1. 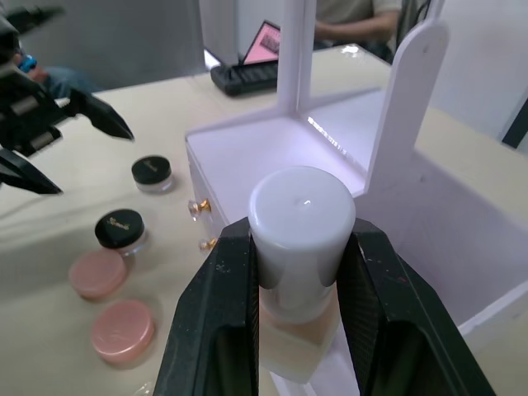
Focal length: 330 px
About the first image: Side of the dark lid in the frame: left.
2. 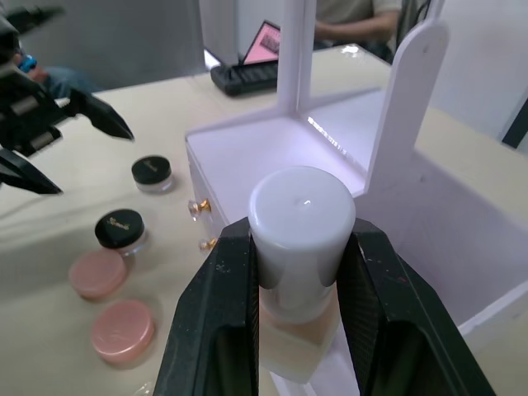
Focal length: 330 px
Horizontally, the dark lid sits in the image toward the left.
